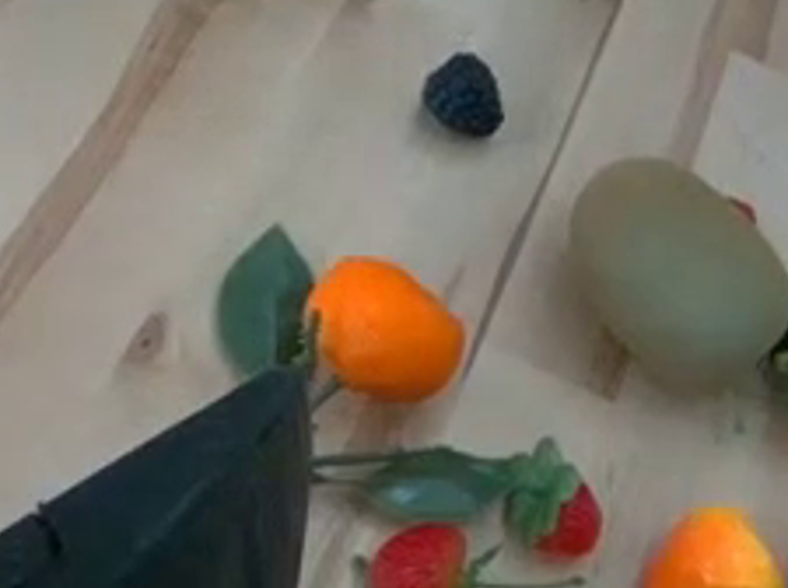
gripper aperture needed for the kiwi located at (681, 278) in inches?
About 2.8 inches
gripper aperture needed for the leaf located at (271, 278) in inches?
About 1.4 inches
Camera-to-leaf located at (271, 278) range in inches?
About 12.6 inches
Please tell me the depth of the blackberry located at (457, 89) as seen from the camera. I need it in inches.
About 14.1 inches
Compute the depth of the kiwi located at (681, 278) in camera coordinates. I need it in inches.
About 12.5 inches
Give me the direct distance from the kiwi located at (681, 278) to the leaf located at (271, 278). I need it in inches.
About 4.5 inches
